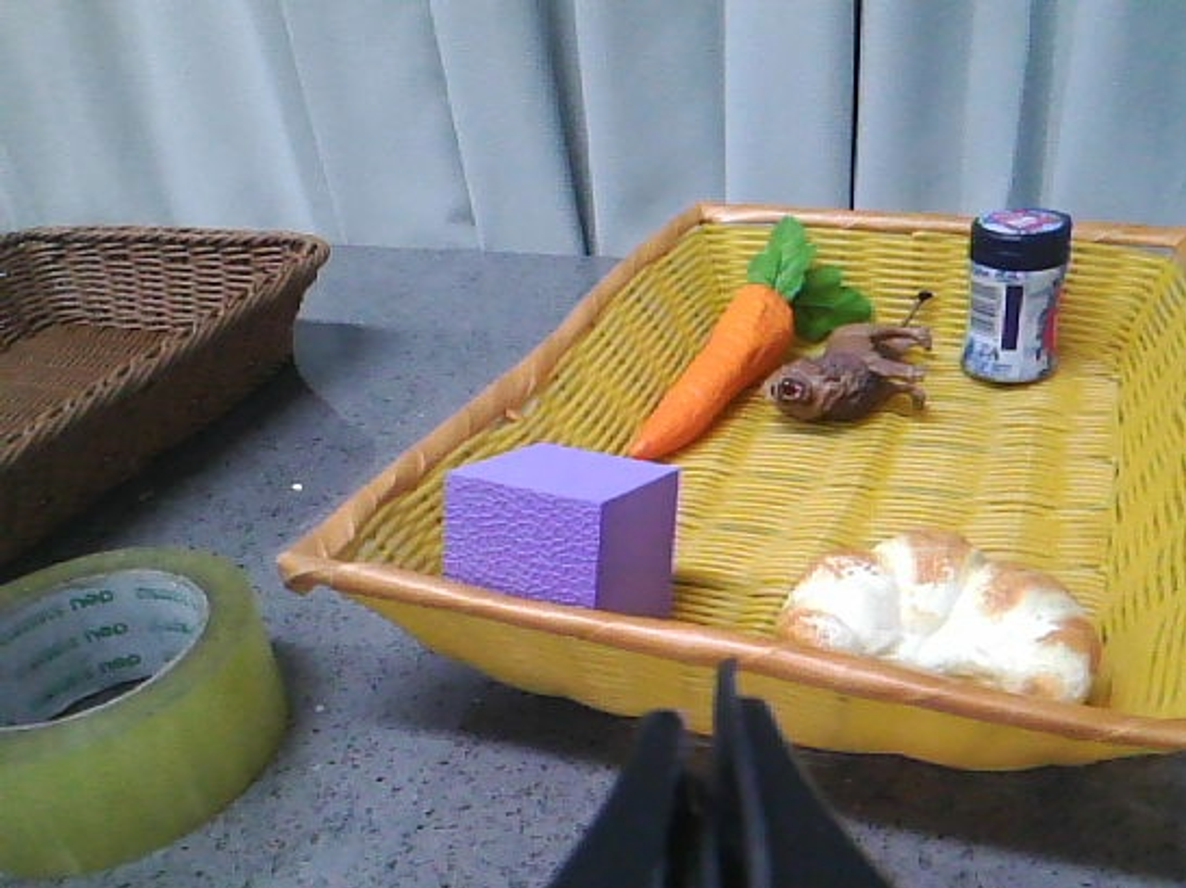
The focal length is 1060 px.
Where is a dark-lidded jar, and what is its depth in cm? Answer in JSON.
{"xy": [1022, 248], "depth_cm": 51.2}
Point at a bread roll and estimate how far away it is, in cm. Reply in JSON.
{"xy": [919, 602], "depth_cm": 33.3}
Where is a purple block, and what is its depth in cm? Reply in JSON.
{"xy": [548, 522], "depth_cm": 33.8}
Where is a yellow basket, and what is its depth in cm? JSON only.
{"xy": [1108, 476], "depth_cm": 47.6}
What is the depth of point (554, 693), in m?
0.358
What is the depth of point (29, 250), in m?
0.679
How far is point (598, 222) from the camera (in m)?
0.768
